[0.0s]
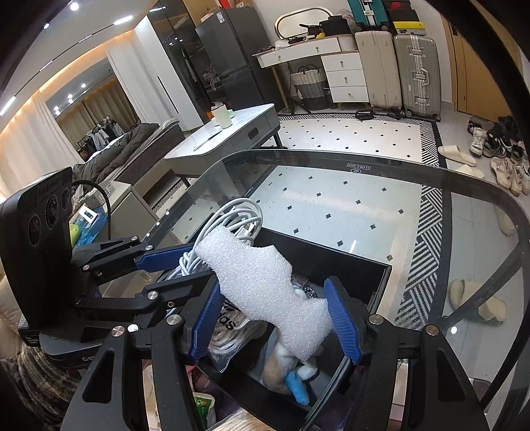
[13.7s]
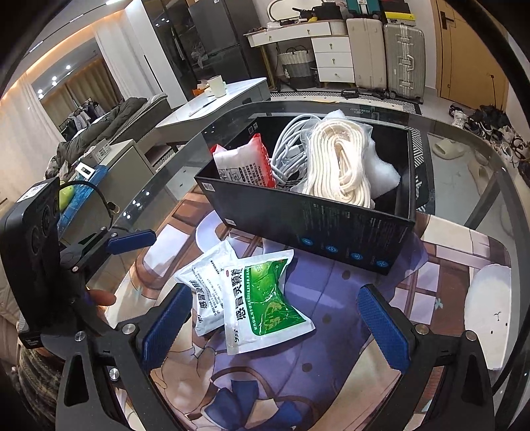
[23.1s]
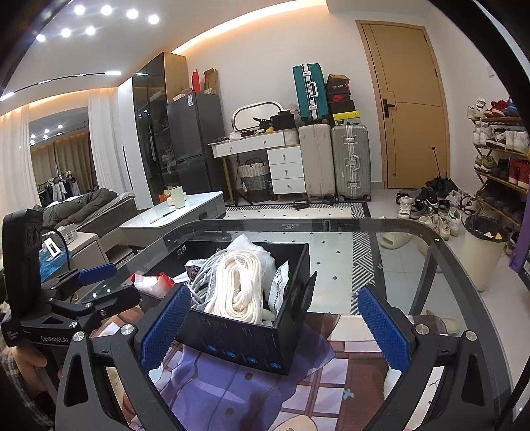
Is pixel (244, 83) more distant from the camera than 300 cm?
No
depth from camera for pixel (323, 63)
165.3 cm
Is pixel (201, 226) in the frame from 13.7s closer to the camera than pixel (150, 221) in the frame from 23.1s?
Yes
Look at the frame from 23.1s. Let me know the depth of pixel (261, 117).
207.5 cm
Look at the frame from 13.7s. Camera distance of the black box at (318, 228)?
14.4 cm
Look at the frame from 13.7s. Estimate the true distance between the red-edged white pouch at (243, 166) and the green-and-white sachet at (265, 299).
10.2 cm
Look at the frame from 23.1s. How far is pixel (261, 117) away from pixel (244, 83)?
57.3 cm
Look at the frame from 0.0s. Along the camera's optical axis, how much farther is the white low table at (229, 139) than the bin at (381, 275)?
76.5 cm
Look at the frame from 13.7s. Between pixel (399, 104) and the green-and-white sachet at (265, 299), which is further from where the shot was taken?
Pixel (399, 104)
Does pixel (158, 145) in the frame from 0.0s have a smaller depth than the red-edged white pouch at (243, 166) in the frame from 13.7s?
No
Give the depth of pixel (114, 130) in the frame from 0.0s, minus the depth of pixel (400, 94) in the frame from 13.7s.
188.5 cm
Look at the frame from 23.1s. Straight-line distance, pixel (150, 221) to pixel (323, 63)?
229.4 cm
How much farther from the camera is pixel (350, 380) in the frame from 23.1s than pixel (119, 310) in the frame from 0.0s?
4.3 cm
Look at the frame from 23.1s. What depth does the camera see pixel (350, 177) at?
172.0 cm
